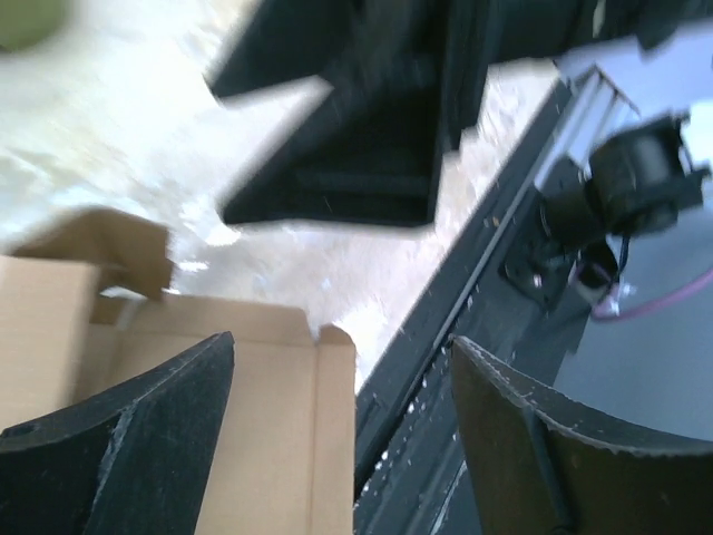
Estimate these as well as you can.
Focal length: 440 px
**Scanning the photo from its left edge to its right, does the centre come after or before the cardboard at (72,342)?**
after

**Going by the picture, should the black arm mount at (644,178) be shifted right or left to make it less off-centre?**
left

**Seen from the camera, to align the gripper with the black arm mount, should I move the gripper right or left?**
right

